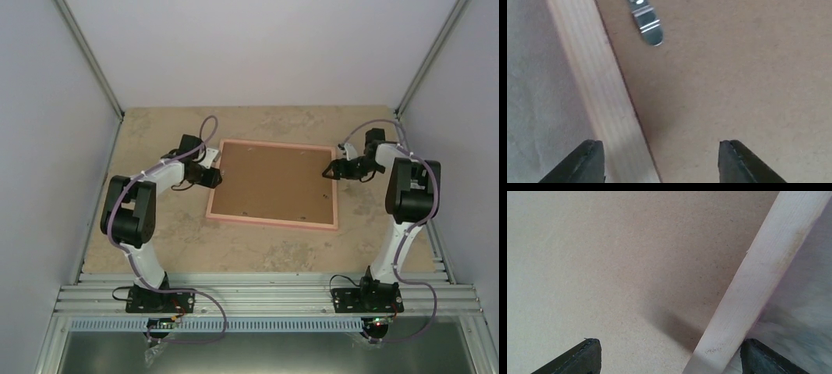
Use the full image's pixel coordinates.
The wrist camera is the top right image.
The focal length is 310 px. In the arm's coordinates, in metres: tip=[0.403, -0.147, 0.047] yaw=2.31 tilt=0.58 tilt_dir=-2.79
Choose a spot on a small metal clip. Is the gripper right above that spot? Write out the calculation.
Small metal clip: pixel (646, 16)
Spot straight below the gripper: (649, 145)
Offset right in the image ~ 0.002 m
Offset up in the image ~ 0.050 m
Image right, in the arm's axes = (cos(yaw), sin(yaw)) = (cos(2.31), sin(2.31)) = (-0.674, 0.739)
Image up, in the arm's axes = (-sin(yaw), cos(yaw)) = (-0.739, -0.674)
Move = offset right * image right + offset up * image up = 0.002 * (-0.674, 0.739) + 0.050 * (-0.739, -0.674) = (-0.038, -0.032) m
New position = tip + move = (0.403, -0.147) + (-0.038, -0.032) = (0.365, -0.179) m
Length of the move = sqrt((-0.038)**2 + (-0.032)**2) = 0.050 m
Lined up (within 0.02 m)? 0.050 >= 0.02, so no
